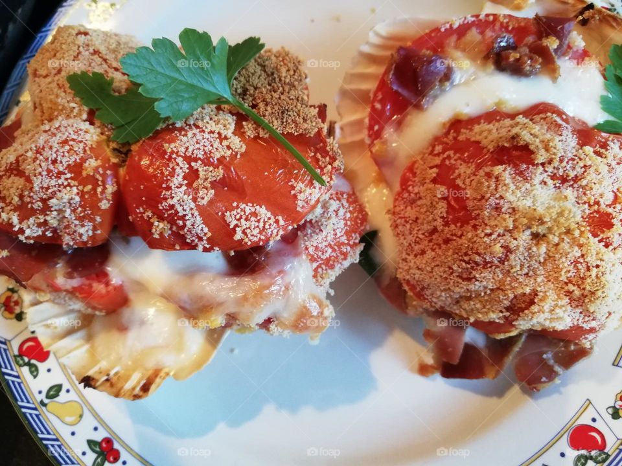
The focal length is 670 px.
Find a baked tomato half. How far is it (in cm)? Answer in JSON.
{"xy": [514, 222], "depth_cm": 18.1}
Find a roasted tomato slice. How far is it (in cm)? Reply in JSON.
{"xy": [453, 45], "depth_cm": 20.6}
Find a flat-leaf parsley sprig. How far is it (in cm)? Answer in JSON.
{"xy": [173, 87], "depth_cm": 17.3}
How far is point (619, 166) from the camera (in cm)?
18.4
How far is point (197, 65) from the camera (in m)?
0.175
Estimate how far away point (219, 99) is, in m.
0.176
